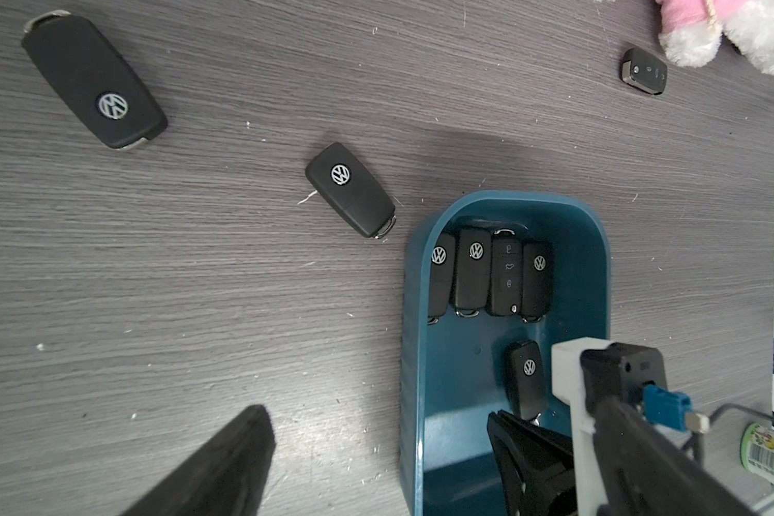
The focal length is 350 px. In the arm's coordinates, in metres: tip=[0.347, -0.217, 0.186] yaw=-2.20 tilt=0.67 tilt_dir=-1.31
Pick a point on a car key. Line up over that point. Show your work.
Car key: pixel (88, 73)
Going straight down, the gripper lands at: (323, 313)
Offset right in the picture ≈ -0.125 m
Offset up in the picture ≈ 0.132 m
Picture right, in the arm's axes = (cos(yaw), sin(yaw)) = (cos(-2.20), sin(-2.20)) = (-0.589, -0.808)
Picture up, in the arm's axes = (-sin(yaw), cos(yaw)) = (0.808, -0.589)
Move = offset right × picture right + offset up × picture up = -0.125 × (-0.589, -0.808) + 0.132 × (0.808, -0.589) = (0.180, 0.023) m
Goal = tip + move = (0.347, -0.217) + (0.180, 0.023) = (0.527, -0.194) m
Distance to move = √(0.180² + 0.023²) = 0.181 m
Lined up before the move (within 0.02 m)? 0.181 ≥ 0.02, so no
